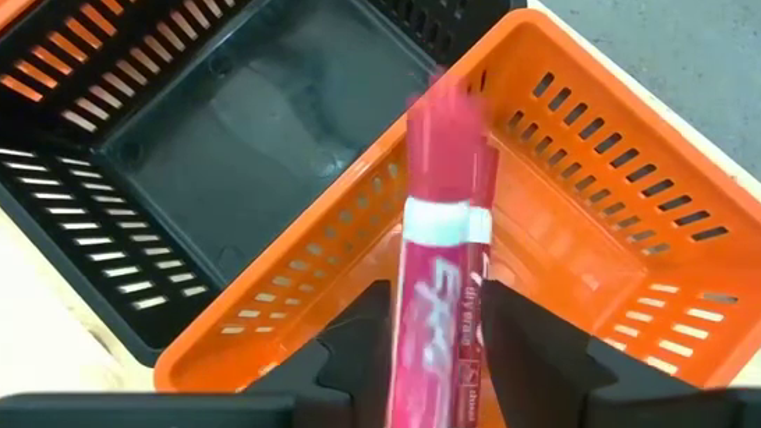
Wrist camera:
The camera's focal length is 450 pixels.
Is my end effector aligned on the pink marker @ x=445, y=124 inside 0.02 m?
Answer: No.
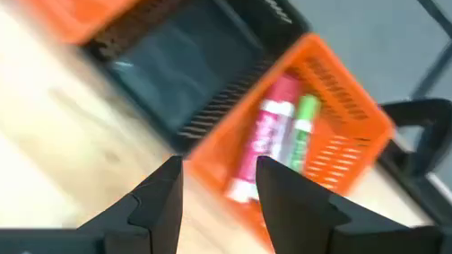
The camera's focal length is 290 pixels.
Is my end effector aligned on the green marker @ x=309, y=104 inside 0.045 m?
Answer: No.
